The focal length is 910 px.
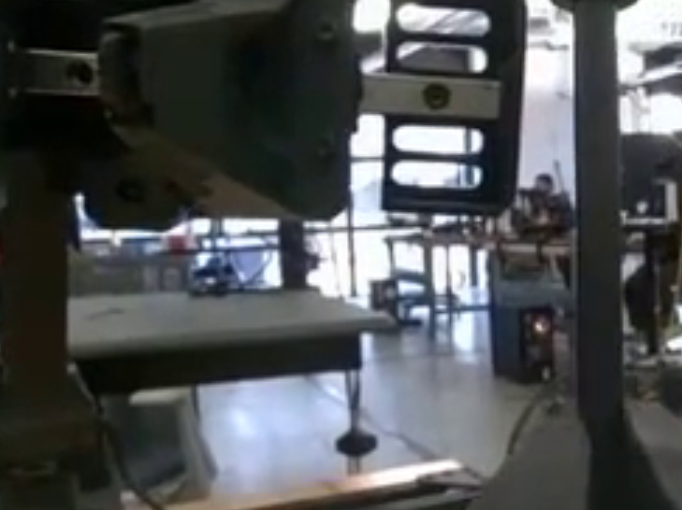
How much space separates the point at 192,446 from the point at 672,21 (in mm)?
3916

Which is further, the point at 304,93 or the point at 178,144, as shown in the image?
the point at 304,93

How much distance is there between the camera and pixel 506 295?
5116mm

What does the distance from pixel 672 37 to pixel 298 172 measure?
17.918ft

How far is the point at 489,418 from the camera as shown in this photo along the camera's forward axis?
13.861ft

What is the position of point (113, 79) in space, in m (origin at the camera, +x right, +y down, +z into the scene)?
(-0.038, -0.030, 0.168)

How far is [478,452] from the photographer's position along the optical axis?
145.41 inches

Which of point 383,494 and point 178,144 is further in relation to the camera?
point 383,494

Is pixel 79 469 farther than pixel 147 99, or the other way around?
pixel 79 469

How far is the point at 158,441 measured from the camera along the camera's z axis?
253.0 cm

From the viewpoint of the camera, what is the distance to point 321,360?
3.586ft

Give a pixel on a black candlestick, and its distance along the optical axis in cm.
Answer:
(593, 116), 9.3 cm

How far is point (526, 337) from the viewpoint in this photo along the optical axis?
4964 millimetres

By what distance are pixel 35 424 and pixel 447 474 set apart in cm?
36.9

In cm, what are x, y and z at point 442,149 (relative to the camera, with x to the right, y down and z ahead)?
(2.5, -2.6, 22.4)

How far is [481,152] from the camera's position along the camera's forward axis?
22.3 centimetres

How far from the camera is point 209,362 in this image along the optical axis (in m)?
1.063

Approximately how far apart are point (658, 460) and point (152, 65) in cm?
12.2
